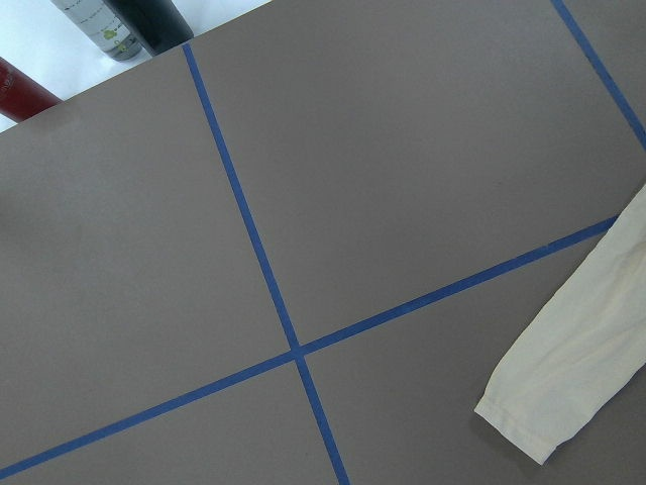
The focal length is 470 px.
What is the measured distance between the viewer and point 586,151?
1.535ft

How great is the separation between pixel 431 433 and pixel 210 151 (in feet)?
1.25

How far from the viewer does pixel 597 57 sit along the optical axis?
1.591ft

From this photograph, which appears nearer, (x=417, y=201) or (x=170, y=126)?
(x=417, y=201)

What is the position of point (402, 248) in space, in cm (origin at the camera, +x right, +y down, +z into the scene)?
(8.0, 0.3, 48.0)

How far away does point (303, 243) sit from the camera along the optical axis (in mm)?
499

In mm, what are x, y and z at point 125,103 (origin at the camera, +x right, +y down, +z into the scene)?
(-241, -173, 572)

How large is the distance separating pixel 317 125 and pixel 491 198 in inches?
7.95

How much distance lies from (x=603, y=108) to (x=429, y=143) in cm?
17.5

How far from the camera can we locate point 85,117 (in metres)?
0.58

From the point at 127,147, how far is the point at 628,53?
0.56 metres

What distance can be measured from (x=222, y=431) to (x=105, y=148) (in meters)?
0.36

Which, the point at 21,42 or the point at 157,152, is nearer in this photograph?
the point at 157,152

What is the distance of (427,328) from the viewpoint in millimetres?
460

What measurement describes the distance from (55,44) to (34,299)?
428mm

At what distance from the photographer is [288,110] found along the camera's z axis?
53.3cm

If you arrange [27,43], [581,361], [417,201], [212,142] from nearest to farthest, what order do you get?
[581,361]
[417,201]
[212,142]
[27,43]

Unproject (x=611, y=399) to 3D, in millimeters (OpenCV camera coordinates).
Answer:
(258, 138, 420)

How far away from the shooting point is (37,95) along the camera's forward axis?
0.63 m

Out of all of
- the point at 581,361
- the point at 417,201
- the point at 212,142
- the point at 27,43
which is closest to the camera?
the point at 581,361

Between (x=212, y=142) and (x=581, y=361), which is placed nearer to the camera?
(x=581, y=361)

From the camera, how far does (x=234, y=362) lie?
1.592ft

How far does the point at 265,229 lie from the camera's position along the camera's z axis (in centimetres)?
50.9
